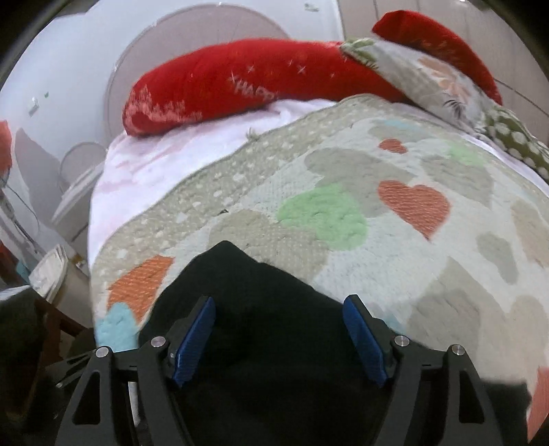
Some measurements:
From the viewpoint of this photo, the spot at 376,176 is 235 mm away.
The spot at 200,248 and the spot at 376,176 are 226 mm apart.
In this image, the depth of the spot at 268,388 is roughly 101 mm.
The camera is separated from the spot at 139,222 by 253 mm.
Of the spot at 119,125 and the spot at 331,232, the more distant from the viewpoint is the spot at 119,125.
The distance from the camera to the spot at 200,248 is 216 mm.
The estimated depth of the spot at 149,272 from the camera is 199 mm.
